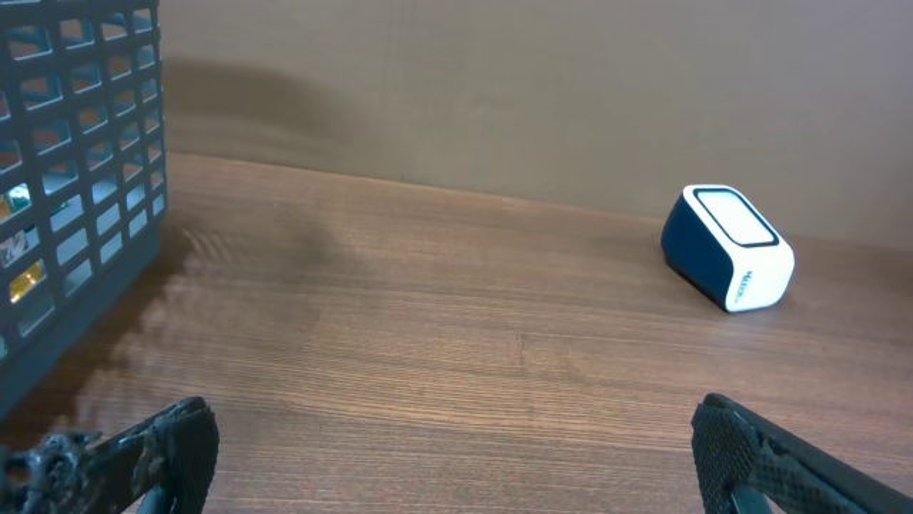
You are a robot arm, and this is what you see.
How far vertically does the grey basket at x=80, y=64 sit from the gripper's forward line, in the gripper's own frame?
up by 0.057m
if the hand moves 0.1m straight ahead, does it still fall short of the grey basket
yes
gripper to the grey basket: go left or go right?
left
